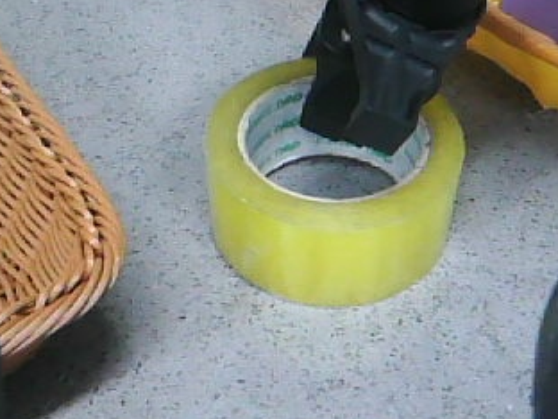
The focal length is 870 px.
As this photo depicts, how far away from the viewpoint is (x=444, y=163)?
35.7 centimetres

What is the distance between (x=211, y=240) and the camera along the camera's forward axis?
396mm

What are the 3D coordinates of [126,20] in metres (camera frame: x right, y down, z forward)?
(-0.092, -0.113, 0.523)

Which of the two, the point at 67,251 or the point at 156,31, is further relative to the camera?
the point at 156,31

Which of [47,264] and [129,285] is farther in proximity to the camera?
[129,285]

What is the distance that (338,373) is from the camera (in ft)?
1.133

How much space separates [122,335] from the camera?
360mm

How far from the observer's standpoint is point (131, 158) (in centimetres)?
43.5

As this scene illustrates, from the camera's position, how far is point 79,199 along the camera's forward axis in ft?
1.046

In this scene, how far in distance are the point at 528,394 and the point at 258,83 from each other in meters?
0.175

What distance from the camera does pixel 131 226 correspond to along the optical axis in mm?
401

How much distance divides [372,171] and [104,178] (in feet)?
0.426

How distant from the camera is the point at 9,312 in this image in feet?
0.936

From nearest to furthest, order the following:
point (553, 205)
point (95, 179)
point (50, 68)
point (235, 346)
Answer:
1. point (95, 179)
2. point (235, 346)
3. point (553, 205)
4. point (50, 68)

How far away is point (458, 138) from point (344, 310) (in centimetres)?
8.7

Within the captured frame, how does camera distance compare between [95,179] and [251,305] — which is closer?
[95,179]

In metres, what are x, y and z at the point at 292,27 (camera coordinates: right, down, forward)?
(0.008, -0.107, 0.513)

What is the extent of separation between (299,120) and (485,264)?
0.339 feet

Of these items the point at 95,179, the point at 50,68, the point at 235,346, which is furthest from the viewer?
the point at 50,68

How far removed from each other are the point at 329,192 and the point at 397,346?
91 mm

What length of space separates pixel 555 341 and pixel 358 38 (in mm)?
231

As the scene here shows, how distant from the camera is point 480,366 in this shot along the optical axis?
0.346 metres

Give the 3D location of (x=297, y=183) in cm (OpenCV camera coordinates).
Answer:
(0.9, -1.3, 42.1)
